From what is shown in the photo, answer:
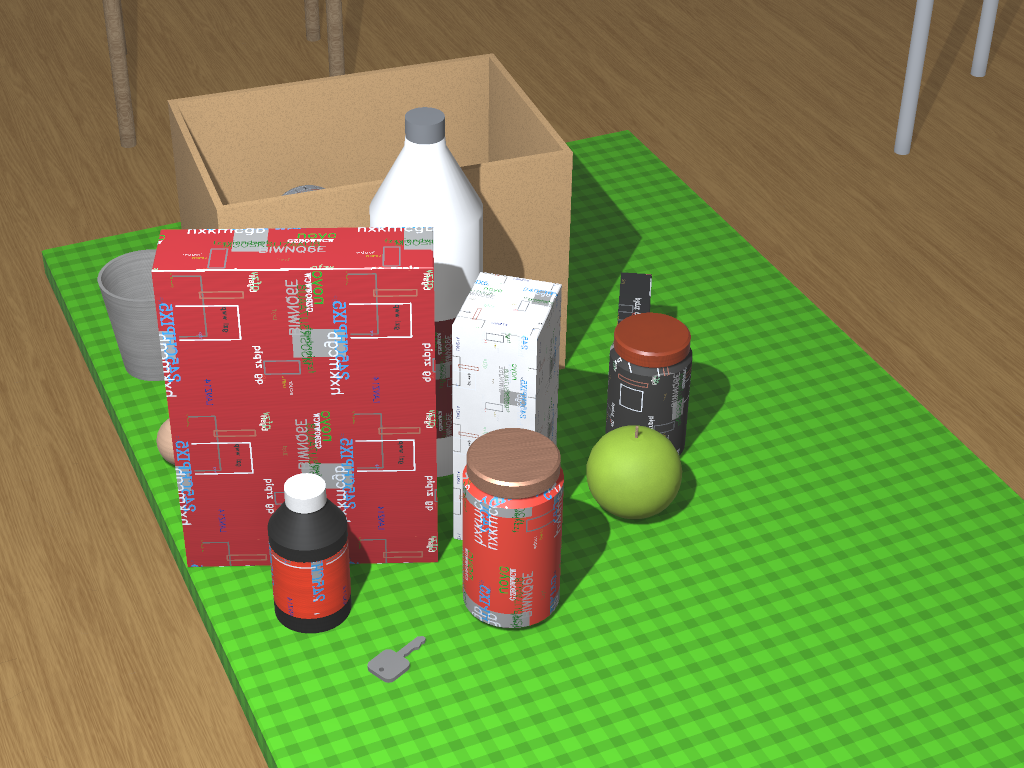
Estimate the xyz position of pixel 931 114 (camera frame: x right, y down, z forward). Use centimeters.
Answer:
(78.3, -50.3, 335.6)

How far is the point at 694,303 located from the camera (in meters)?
1.714

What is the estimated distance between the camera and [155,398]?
1578 millimetres

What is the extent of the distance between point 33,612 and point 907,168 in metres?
1.741

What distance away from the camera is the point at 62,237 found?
295.7cm

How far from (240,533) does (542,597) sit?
0.240 m

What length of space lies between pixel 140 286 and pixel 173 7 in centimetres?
222.9

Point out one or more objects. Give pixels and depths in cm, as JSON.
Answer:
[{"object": "jar", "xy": [512, 527], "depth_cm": 128.2}]

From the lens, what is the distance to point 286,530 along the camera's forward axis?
1.296 metres

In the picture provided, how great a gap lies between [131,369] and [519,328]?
1.482 ft

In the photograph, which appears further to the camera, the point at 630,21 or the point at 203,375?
the point at 630,21

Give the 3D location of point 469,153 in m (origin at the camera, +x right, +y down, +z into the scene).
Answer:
(-0.040, -0.217, 1.692)

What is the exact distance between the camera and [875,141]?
10.715ft

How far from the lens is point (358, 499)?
136.6cm

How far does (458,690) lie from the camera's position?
1.294 meters

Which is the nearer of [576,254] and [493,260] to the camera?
[493,260]

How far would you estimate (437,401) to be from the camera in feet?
4.752

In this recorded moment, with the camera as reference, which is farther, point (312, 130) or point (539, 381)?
point (312, 130)
